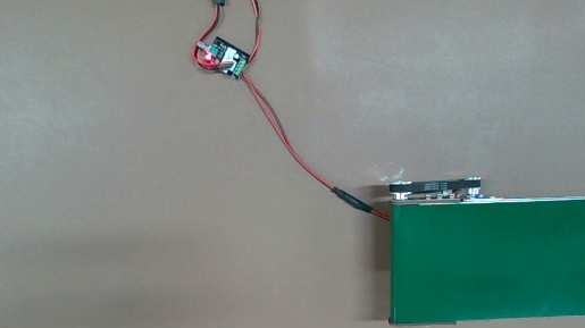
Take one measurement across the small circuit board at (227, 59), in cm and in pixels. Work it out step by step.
Real size ~ 5.6 cm
Edges: (204, 45), (243, 68)
Size in the image = sqrt((243 - 204)**2 + (68 - 45)**2) = 45 px
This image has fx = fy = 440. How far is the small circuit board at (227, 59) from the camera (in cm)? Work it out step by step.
Distance from the camera = focal length * real size / size in the image = 440 * 5.6 / 45 = 54.8 cm
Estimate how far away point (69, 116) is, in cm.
56.9
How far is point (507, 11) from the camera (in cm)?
55.3
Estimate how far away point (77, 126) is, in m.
0.572
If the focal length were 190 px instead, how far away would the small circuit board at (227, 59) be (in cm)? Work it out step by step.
Distance from the camera = focal length * real size / size in the image = 190 * 5.6 / 45 = 23.6 cm
